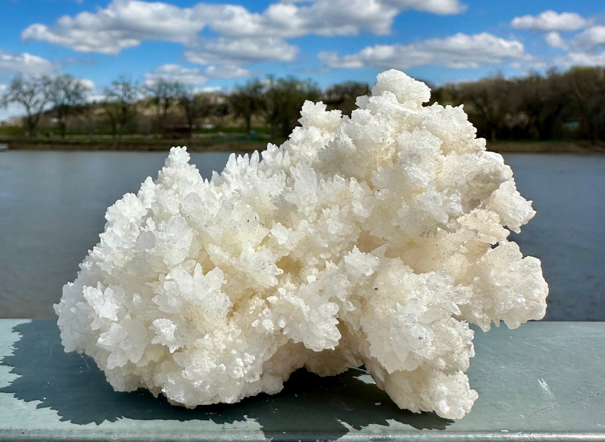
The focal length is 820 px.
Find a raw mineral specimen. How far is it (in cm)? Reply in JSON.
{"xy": [313, 262], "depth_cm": 22.6}
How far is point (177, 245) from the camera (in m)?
0.214
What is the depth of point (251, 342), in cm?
21.7
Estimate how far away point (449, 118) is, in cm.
23.2
